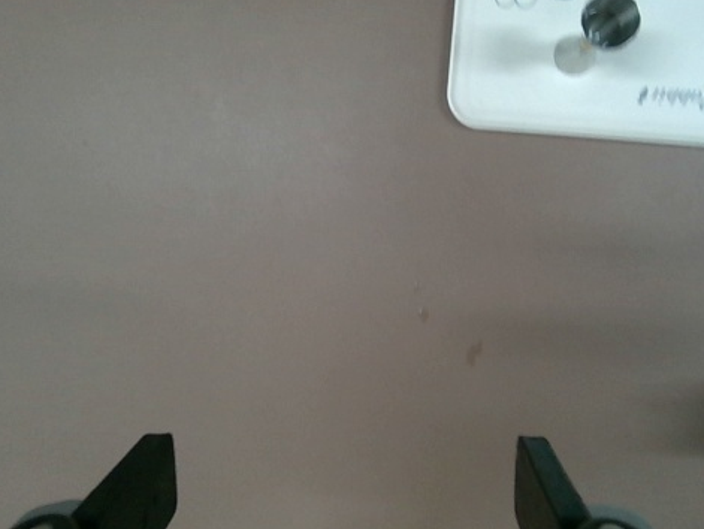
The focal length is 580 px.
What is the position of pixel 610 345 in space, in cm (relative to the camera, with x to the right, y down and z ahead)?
(27.2, 8.6, 59.5)

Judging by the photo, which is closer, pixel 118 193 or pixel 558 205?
pixel 558 205

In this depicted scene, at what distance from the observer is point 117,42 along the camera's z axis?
61.0 centimetres

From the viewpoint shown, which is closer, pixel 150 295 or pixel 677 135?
pixel 677 135

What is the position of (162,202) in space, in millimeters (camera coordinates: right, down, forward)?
(-202, -67, 628)

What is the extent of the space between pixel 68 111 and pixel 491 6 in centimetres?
45.4

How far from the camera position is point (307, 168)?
1.988 ft

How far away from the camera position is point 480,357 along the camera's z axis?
613mm

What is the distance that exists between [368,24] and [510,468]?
1.615 ft

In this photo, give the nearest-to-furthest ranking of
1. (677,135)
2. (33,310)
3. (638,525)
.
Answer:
(677,135), (638,525), (33,310)

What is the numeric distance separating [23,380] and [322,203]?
0.397 meters

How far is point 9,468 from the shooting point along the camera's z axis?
69.0cm

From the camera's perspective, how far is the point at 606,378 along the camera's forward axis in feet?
1.969

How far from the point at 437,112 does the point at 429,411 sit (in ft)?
1.040

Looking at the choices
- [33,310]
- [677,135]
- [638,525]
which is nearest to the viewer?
[677,135]

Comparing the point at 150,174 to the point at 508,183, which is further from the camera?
the point at 150,174

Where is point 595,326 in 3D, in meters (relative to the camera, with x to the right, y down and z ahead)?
(0.255, 0.065, 0.594)

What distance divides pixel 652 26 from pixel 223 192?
465 millimetres

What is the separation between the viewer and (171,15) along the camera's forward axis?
0.600 m

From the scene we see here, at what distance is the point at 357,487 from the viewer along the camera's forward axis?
0.647 m

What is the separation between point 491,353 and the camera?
611mm

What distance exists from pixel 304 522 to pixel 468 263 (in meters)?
0.345

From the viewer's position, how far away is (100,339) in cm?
65.7
